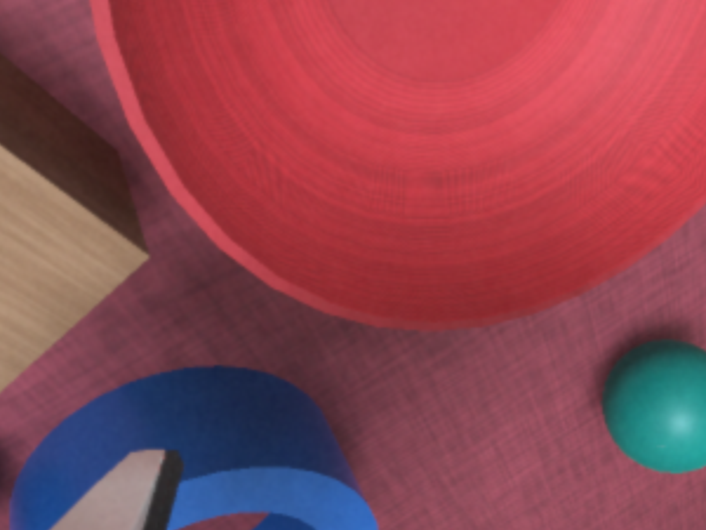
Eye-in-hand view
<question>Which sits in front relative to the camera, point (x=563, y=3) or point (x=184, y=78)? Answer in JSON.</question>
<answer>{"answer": "point (x=184, y=78)"}</answer>
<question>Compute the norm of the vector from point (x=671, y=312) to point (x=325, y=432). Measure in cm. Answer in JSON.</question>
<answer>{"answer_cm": 17.1}</answer>
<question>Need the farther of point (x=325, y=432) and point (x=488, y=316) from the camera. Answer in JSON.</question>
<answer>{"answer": "point (x=325, y=432)"}</answer>
